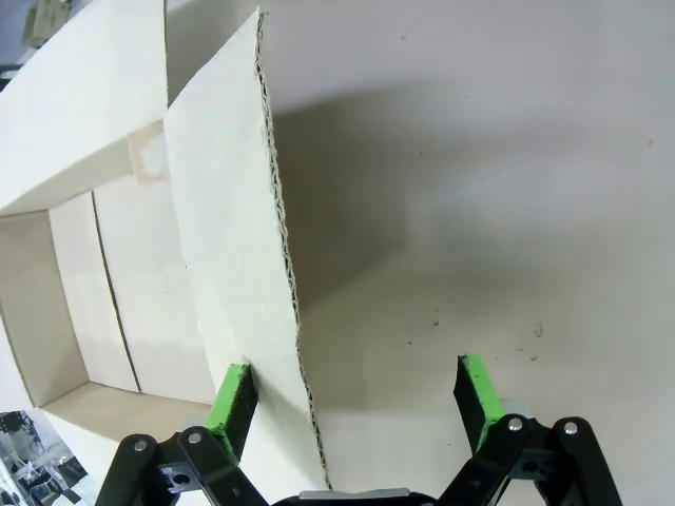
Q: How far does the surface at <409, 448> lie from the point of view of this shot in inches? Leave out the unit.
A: 12.0
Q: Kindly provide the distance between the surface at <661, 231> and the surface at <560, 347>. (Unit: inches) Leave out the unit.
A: 4.6
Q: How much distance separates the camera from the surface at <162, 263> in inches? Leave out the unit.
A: 13.6
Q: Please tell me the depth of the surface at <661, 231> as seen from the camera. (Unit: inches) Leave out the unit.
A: 8.0
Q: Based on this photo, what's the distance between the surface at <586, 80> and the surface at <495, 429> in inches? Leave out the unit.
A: 9.4
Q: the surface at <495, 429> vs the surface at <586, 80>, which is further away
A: surface at <586, 80>
